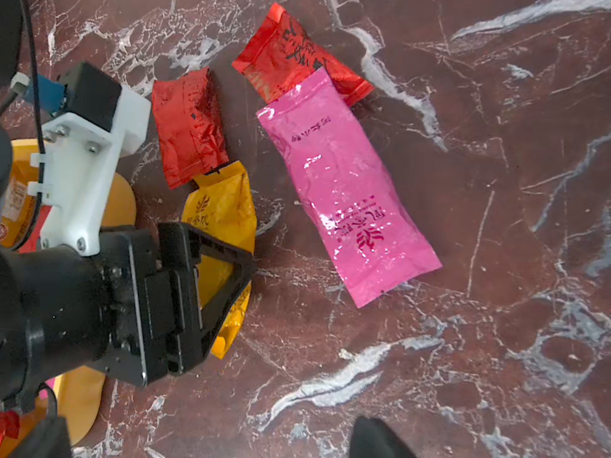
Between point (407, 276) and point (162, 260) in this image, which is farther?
point (407, 276)

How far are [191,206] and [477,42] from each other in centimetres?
21.4

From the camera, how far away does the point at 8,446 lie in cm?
30.1

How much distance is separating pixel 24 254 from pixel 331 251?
7.02 inches

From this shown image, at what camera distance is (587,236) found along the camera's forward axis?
267 mm

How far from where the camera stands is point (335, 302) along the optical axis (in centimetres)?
29.5

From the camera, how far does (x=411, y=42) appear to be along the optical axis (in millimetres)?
311

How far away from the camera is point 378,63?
31.4 cm

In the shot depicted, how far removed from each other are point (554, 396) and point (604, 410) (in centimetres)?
1.9

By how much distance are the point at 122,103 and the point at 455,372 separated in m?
0.235

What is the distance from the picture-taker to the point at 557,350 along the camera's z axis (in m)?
0.262

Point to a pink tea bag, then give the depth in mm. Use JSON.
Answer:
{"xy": [346, 195], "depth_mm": 267}

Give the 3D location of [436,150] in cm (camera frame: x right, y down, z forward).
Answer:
(8.0, -4.8, 29.4)

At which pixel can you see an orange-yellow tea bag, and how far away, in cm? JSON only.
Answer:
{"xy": [218, 208], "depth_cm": 26.8}

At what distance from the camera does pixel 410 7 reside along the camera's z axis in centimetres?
31.5

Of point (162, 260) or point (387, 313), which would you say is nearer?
point (162, 260)

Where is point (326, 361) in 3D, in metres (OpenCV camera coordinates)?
(0.010, 0.081, 0.290)

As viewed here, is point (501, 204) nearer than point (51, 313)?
No

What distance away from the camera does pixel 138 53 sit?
38.4 cm
